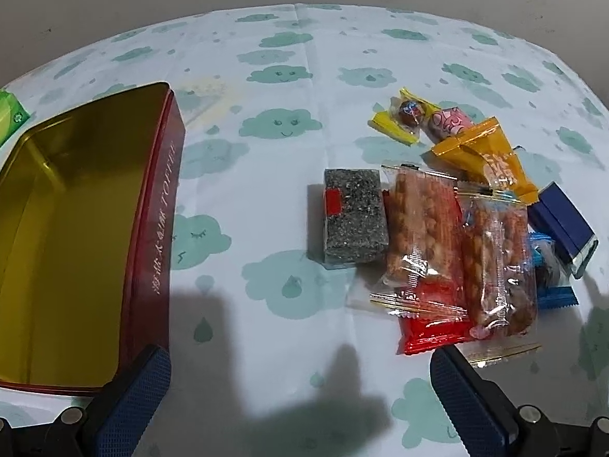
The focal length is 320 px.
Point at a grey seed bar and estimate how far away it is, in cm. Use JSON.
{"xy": [351, 214], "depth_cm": 18.1}
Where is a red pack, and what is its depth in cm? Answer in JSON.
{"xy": [431, 333], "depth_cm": 16.1}
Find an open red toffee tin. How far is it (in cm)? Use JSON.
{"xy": [43, 246], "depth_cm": 20.6}
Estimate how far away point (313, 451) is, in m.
0.144
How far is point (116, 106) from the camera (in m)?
0.227
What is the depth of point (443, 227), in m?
0.170
